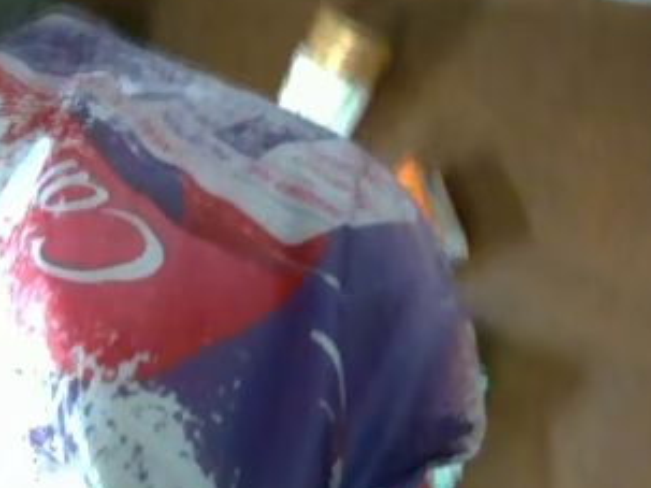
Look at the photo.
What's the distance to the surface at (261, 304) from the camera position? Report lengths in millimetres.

84mm

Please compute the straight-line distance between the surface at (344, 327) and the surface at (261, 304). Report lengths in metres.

0.011m

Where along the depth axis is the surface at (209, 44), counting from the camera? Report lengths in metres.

0.566m

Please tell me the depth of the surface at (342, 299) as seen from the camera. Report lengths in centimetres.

9.0cm

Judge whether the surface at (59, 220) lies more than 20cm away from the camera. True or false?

false

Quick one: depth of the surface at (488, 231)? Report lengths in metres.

0.347m

